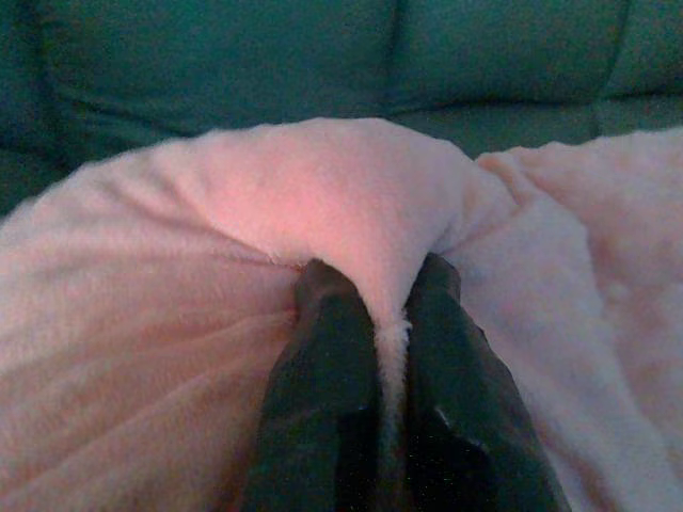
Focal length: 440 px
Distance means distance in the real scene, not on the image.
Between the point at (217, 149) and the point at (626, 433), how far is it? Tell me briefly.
Looks like 11.4 cm.

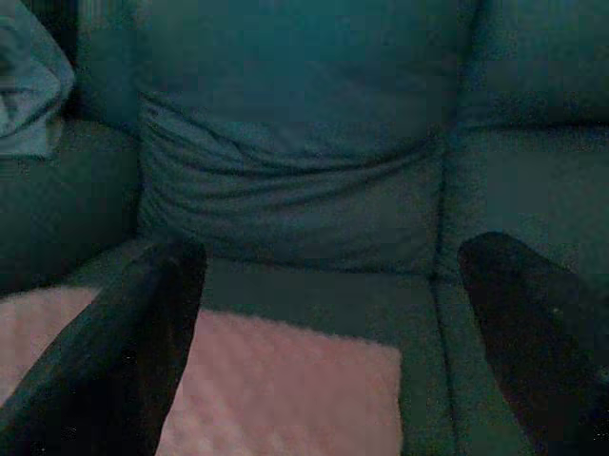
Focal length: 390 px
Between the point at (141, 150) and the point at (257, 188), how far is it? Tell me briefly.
Looks like 20.9 cm.

